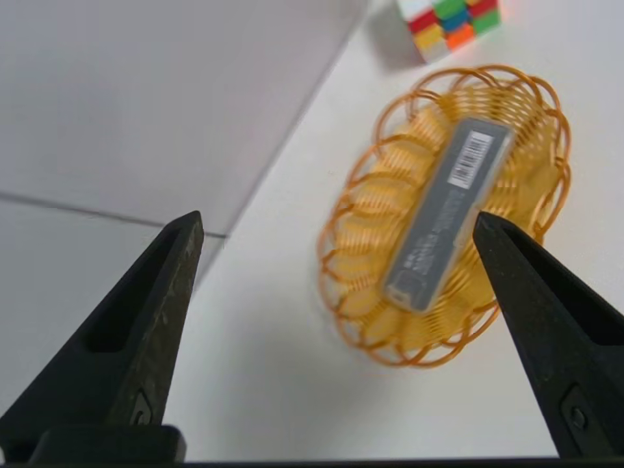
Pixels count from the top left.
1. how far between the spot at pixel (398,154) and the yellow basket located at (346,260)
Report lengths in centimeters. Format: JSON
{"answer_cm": 7.6}
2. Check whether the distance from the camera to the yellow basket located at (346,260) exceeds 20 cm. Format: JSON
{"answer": true}
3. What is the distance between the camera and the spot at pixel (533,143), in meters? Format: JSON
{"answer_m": 0.240}
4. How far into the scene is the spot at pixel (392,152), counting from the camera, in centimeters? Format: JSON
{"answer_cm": 27.5}
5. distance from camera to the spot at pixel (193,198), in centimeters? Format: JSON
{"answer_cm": 32.5}
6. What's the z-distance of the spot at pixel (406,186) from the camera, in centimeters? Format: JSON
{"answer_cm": 27.2}
